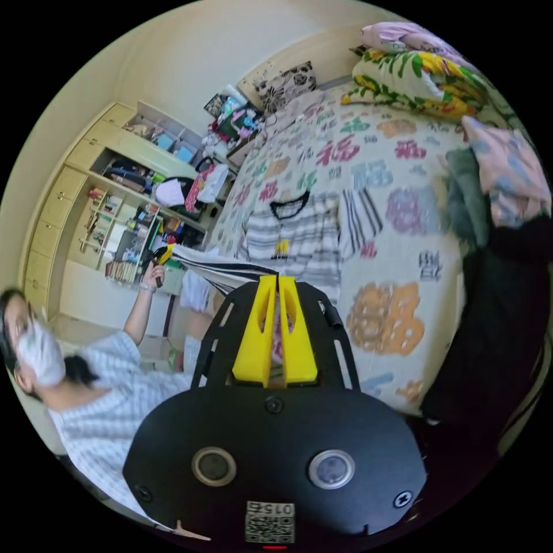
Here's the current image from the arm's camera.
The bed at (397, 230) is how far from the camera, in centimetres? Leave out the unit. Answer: 38.1
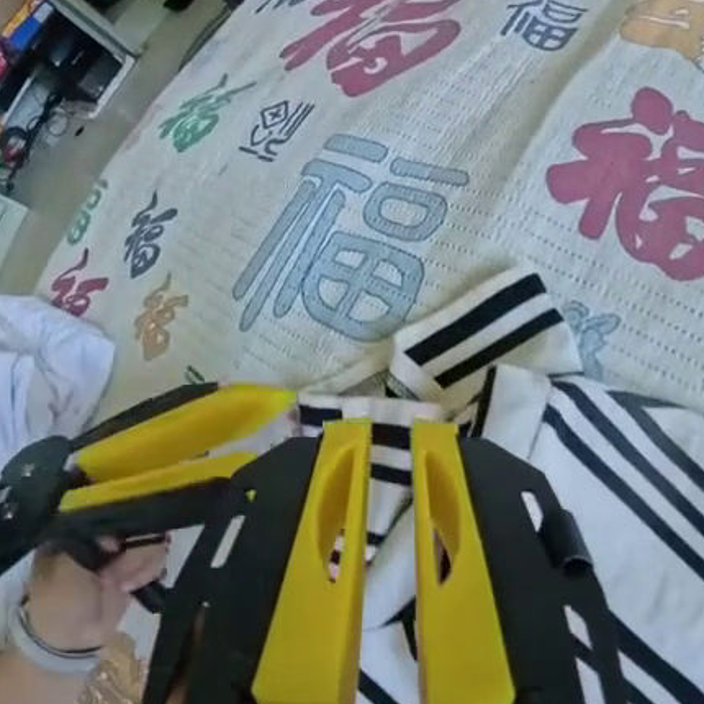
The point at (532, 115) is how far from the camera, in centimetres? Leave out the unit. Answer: 31.0
